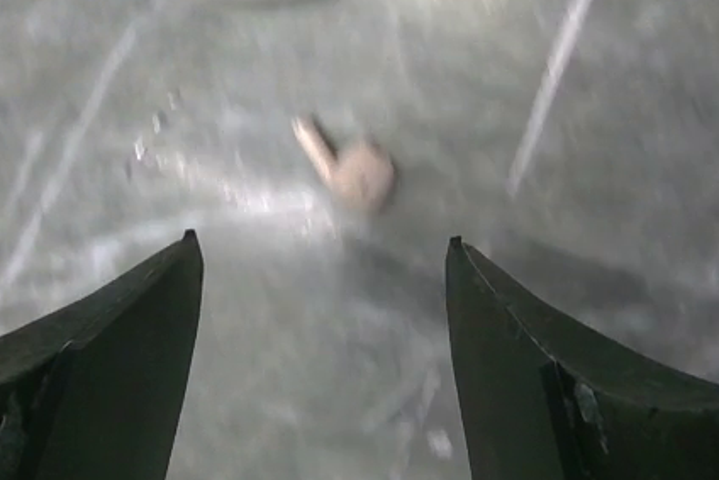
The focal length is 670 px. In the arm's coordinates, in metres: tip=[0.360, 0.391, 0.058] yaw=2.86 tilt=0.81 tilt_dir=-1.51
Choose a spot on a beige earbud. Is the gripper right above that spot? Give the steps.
Beige earbud: pixel (360, 173)
Spot straight below the gripper: (374, 223)
Offset right in the image ≈ -0.004 m
Offset up in the image ≈ 0.013 m
Image right, in the arm's axes = (cos(yaw), sin(yaw)) = (cos(2.86), sin(2.86)) = (-0.961, 0.278)
Image up, in the arm's axes = (-sin(yaw), cos(yaw)) = (-0.278, -0.961)
Move = offset right * image right + offset up * image up = -0.004 * (-0.961, 0.278) + 0.013 * (-0.278, -0.961) = (0.000, -0.014) m
Target = tip + move = (0.360, 0.391) + (0.000, -0.014) = (0.360, 0.377) m
Length of the move = sqrt(0.000^2 + (-0.014)^2) = 0.014 m
Lined up (within 0.02 m)? 0.014 < 0.02, so yes
